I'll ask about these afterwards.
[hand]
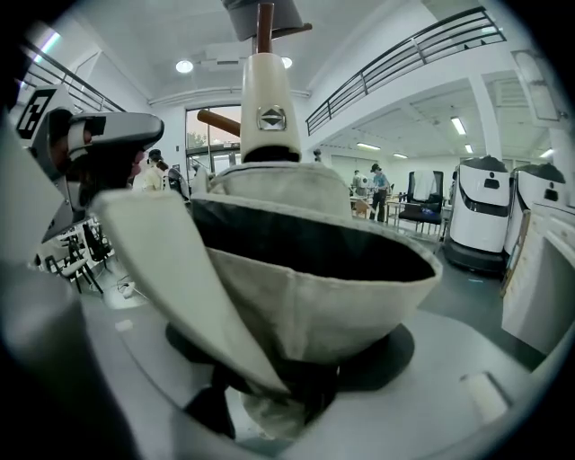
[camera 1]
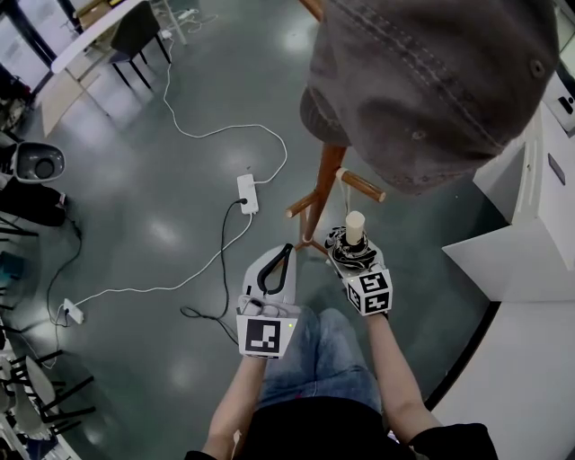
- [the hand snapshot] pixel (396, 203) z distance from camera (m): 2.10
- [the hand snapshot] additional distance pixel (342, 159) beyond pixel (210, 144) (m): 1.10
